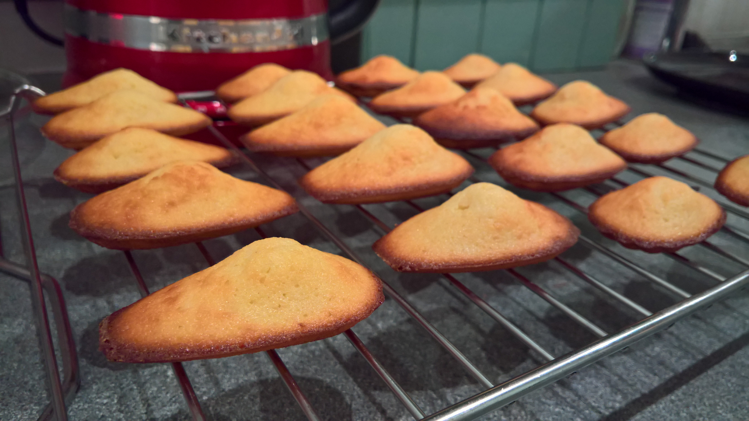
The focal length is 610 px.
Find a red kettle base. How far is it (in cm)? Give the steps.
Pixel: (185, 64)
Opposite edges: (69, 64), (329, 64)
Apparent size = 329 - 69 = 260 px
Physical size: about 18.2 cm
Depth = focal length * physical size / apparent size = 610 * 18.2 / 260 = 42.7 cm
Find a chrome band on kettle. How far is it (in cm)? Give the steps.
Pixel: (194, 33)
Opposite edges: (66, 28), (327, 35)
Apparent size = sqrt((327 - 66)^2 + (35 - 28)^2) = 261 px
Physical size: about 17.6 cm
Depth = focal length * physical size / apparent size = 610 * 17.6 / 261 = 41.1 cm
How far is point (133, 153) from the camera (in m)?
0.33
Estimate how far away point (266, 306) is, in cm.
24.0
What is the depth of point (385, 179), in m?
0.33
